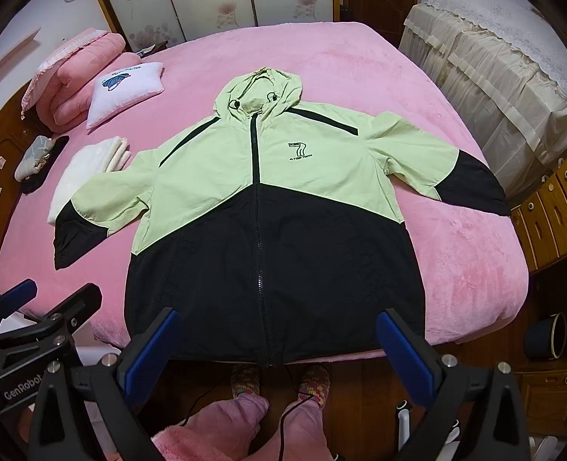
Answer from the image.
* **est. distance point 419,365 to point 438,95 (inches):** 33.5
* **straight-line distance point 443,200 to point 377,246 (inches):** 7.7
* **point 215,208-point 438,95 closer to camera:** point 215,208
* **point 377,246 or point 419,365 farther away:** point 377,246
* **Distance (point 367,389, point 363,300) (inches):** 24.7
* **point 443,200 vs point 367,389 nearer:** point 443,200
